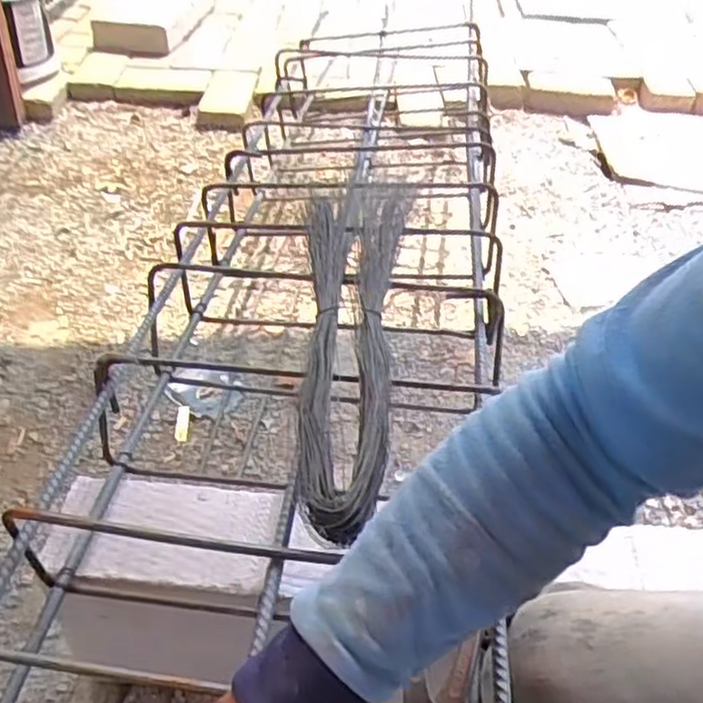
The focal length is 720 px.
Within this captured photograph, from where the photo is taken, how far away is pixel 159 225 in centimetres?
134.1

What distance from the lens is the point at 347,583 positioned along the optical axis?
0.331m

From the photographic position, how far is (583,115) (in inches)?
67.00

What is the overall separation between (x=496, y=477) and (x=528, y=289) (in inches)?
36.46

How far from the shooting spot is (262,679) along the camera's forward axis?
1.042 feet

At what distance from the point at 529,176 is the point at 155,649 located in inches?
47.86

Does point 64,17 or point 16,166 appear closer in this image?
point 16,166

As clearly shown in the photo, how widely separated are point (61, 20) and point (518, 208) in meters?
1.537

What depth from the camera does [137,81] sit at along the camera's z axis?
183.2 cm

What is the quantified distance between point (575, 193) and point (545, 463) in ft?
4.091

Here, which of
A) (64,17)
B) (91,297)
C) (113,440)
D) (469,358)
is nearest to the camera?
(113,440)

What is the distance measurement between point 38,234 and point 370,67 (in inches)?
32.85

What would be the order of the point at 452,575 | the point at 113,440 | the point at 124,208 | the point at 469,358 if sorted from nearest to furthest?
1. the point at 452,575
2. the point at 113,440
3. the point at 469,358
4. the point at 124,208

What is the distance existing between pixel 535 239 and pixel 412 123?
365 mm

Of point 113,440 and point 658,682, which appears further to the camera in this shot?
point 113,440

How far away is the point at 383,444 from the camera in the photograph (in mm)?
515

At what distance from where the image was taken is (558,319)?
115.7cm

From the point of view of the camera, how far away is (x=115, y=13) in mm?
2308

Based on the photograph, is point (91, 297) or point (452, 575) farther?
point (91, 297)

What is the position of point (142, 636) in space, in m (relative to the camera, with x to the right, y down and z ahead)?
(-0.188, 0.255, 0.647)

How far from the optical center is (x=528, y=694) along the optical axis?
0.471m

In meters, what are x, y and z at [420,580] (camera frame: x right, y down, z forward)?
(0.031, 0.104, 0.327)

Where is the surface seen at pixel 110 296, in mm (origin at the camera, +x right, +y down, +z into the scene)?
(-401, -91, 1201)
